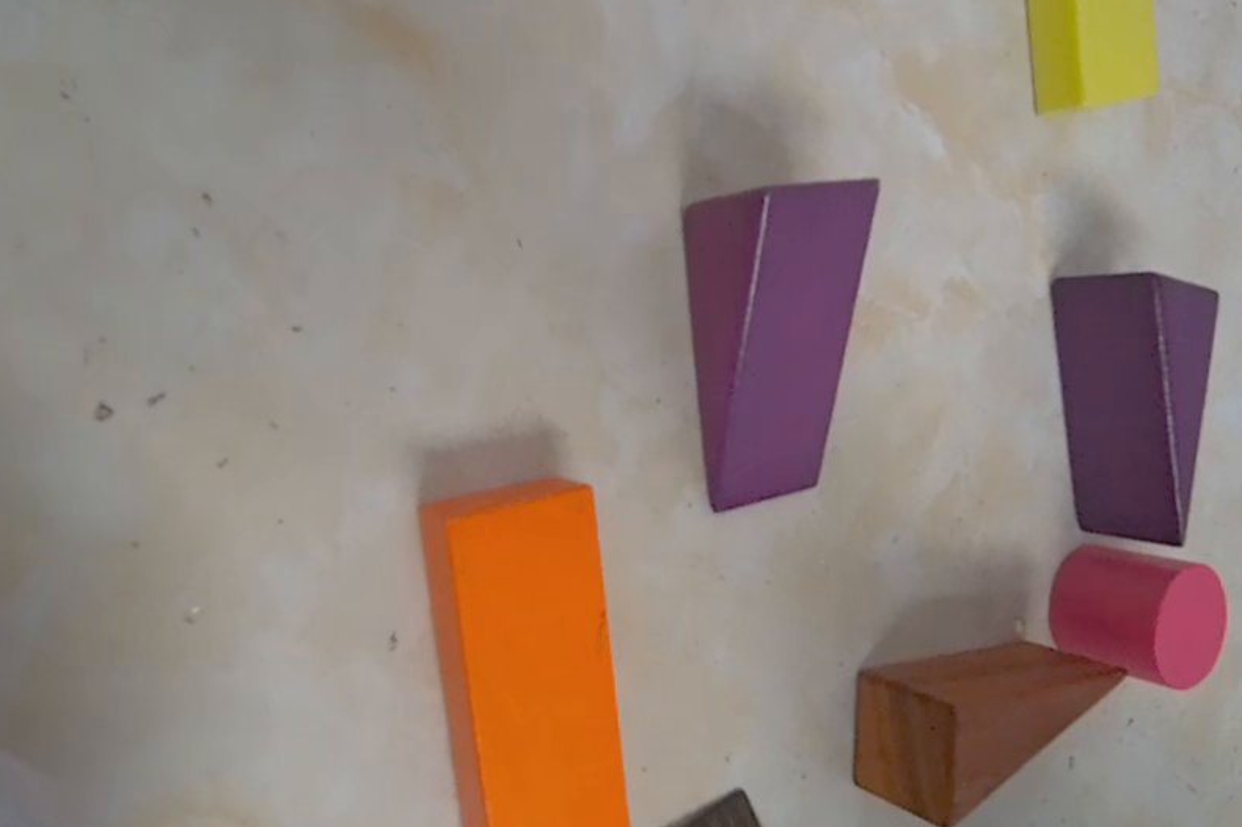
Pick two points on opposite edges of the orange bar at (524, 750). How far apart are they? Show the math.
Physical size ≈ 3.1 cm
Endpoints: (455, 759), (620, 739)
Size in the image = √((620 − 455)² + (759 − 739)²) = 166 px
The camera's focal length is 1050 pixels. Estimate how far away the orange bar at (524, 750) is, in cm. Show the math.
Distance = focal length × physical size / size in the image = 1050 × 3.1 / 166 = 19.6 cm
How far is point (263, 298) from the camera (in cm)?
17.2
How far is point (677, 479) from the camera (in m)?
0.217
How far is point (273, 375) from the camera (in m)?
0.174
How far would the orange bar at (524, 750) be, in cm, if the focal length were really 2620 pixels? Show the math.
Distance = focal length × physical size / size in the image = 2620 × 3.1 / 166 = 48.9 cm
